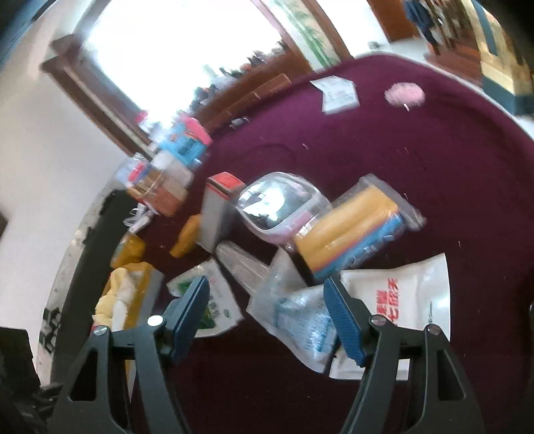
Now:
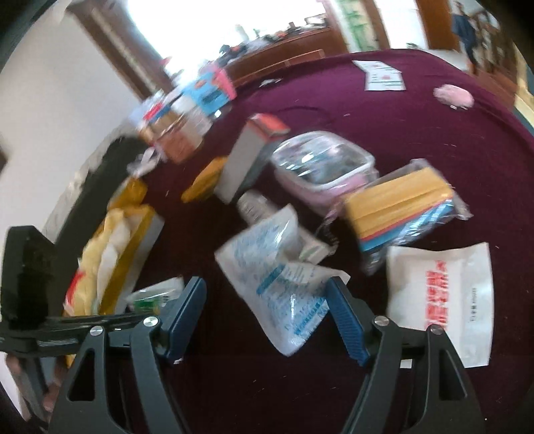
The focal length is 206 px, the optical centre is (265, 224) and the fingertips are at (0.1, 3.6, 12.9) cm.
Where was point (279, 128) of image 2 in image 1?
[234, 184]
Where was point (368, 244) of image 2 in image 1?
[319, 273]
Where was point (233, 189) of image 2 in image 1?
[210, 242]
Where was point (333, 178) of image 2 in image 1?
[281, 220]
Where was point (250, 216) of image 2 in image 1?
[226, 264]
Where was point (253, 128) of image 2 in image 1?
[213, 189]
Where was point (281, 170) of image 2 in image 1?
[245, 218]
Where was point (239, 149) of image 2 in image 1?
[207, 207]
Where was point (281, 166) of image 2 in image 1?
[244, 215]
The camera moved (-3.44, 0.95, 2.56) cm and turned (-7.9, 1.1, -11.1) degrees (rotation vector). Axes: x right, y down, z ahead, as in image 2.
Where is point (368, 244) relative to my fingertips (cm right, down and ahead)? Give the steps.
Match in image 1: (319, 273)
Lens distortion: too large to triangulate
Depth ~ 11.6 cm
Right of the camera ~ 6.3 cm
Down from the camera ~ 1.2 cm
Offset = (right, down, depth) - fingertips = (6.3, 1.2, 11.6) - (0.1, 3.6, 12.9) = (6.2, -2.4, -1.3) cm
If I closed now, would that point be between the fingertips? no
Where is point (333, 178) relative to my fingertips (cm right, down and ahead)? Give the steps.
Match in image 1: (281, 220)
Lens distortion: small
With the camera's turn undone = (281, 220) rotated by (7.9, -1.1, 11.1) degrees = (280, 194)
Parallax in x = 280 - 333 = -53 px
Pixels from centre = 280 - 265 = 15 px
Depth = (focal length * move right - pixels from centre * move ahead) / parallax = (206 * (-3.44) - 15 * 2.56) / (-53) = (-708.64 - 38.4) / (-53) = -747.04 / (-53) = 14.1 cm
Right of the camera ~ 4.9 cm
Down from the camera ~ -3.3 cm
Offset = (right, down, depth) - fingertips = (4.9, -3.3, 14.1) - (0.1, 3.6, 12.9) = (4.8, -6.9, 1.2) cm
If I closed now, would that point be between the fingertips? no
